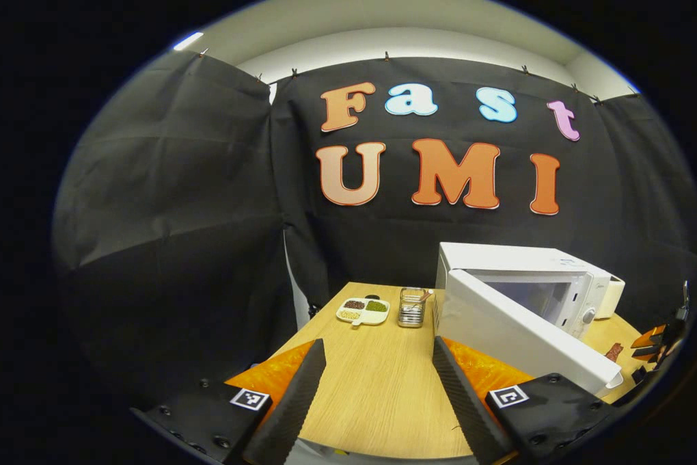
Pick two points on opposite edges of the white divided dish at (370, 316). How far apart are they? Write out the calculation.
Physical span ~ 16.6 cm
Opposite edges: (336, 311), (387, 314)
Span in the image = sqrt((387 - 336)**2 + (314 - 311)**2) = 51 px
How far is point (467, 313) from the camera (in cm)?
34.1
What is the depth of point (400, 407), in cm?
31.0
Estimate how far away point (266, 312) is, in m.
0.938
